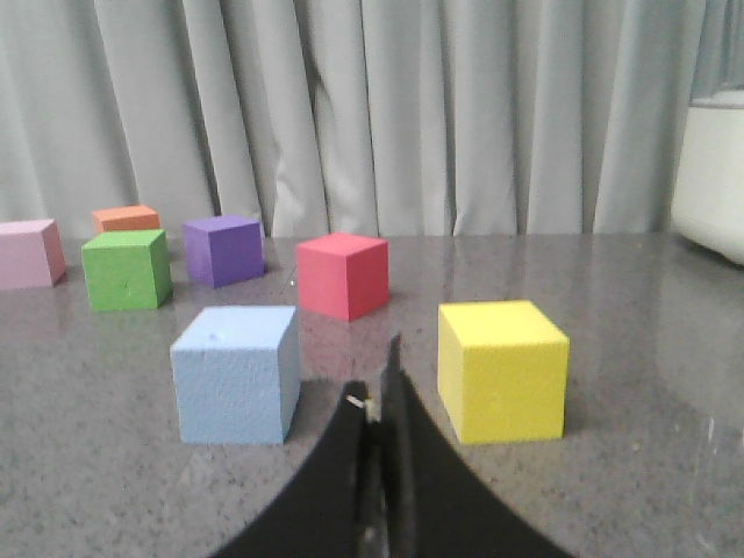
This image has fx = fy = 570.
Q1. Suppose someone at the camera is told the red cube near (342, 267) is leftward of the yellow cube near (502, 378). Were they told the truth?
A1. yes

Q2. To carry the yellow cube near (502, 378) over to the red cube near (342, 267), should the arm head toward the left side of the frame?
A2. yes

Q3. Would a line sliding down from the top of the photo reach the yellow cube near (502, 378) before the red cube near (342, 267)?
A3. no

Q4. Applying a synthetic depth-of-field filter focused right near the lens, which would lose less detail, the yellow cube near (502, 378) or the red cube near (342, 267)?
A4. the yellow cube

